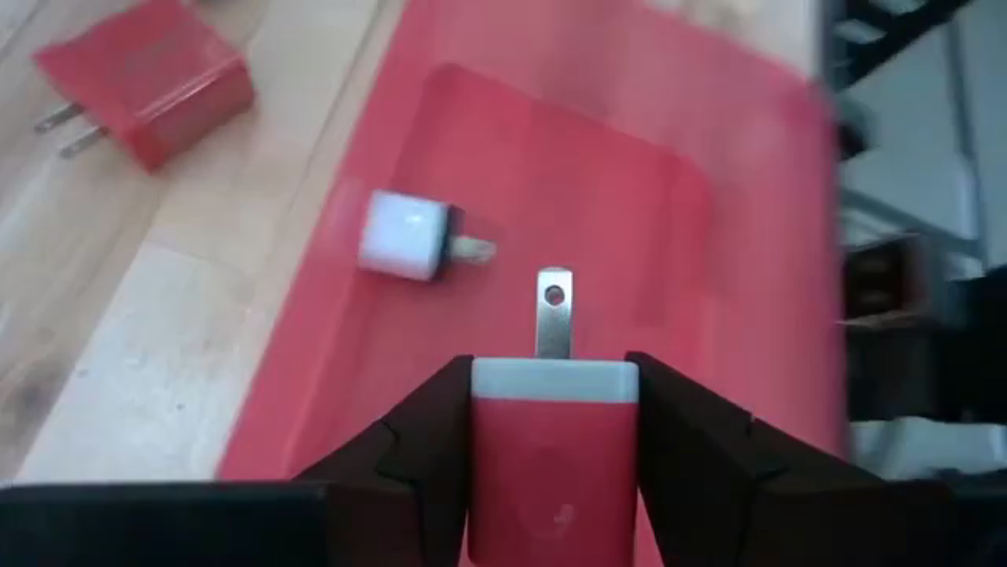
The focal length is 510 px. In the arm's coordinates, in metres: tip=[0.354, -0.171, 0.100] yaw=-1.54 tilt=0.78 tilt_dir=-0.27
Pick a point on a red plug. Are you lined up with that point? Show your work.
Red plug: at (554, 457)
Where the gripper would land if it went straight down: (554, 377)
Gap right in the image ≈ -0.009 m
Gap up in the image ≈ -0.018 m
Image right, in the arm's axes = (cos(yaw), sin(yaw)) = (cos(-1.54), sin(-1.54)) = (0.031, -1.000)
Image up, in the arm's axes = (-sin(yaw), cos(yaw)) = (1.000, 0.031)
Move = gap right * image right + gap up * image up = -0.009 * (0.031, -1.000) + (-0.018) * (1.000, 0.031) = (-0.018, 0.008) m
Goal = tip + move = (0.354, -0.171) + (-0.018, 0.008) = (0.336, -0.163) m
Length of the move = sqrt((-0.018)^2 + 0.008^2) = 0.01970 m
Lined up (within 0.02 m)? 0.01970 < 0.02, so yes
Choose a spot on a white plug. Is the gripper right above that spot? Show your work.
White plug: at (406, 237)
Where the gripper would land if it went straight down: (554, 377)
Gap right in the image ≈ -0.029 m
Gap up in the image ≈ 0.067 m
Image right, in the arm's axes = (cos(yaw), sin(yaw)) = (cos(-1.54), sin(-1.54)) = (0.031, -1.000)
Image up, in the arm's axes = (-sin(yaw), cos(yaw)) = (1.000, 0.031)
Move = gap right * image right + gap up * image up = -0.029 * (0.031, -1.000) + 0.067 * (1.000, 0.031) = (0.066, 0.031) m
Goal = tip + move = (0.354, -0.171) + (0.066, 0.031) = (0.420, -0.140) m
Length of the move = sqrt(0.066^2 + 0.031^2) = 0.073 m
Lined up (within 0.02 m)? 0.073 >= 0.02, so no
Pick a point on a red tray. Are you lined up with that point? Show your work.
Red tray: at (710, 237)
Where the gripper would land if it went straight down: (554, 377)
Gap right in the image ≈ 0.131 m
Gap up in the image ≈ 0.105 m
Image right, in the arm's axes = (cos(yaw), sin(yaw)) = (cos(-1.54), sin(-1.54)) = (0.031, -1.000)
Image up, in the arm's axes = (-sin(yaw), cos(yaw)) = (1.000, 0.031)
Move = gap right * image right + gap up * image up = 0.131 * (0.031, -1.000) + 0.105 * (1.000, 0.031) = (0.109, -0.128) m
Goal = tip + move = (0.354, -0.171) + (0.109, -0.128) = (0.463, -0.299) m
Length of the move = sqrt(0.109^2 + (-0.128)^2) = 0.168 m
Lined up (within 0.02 m)? 0.168 >= 0.02, so no
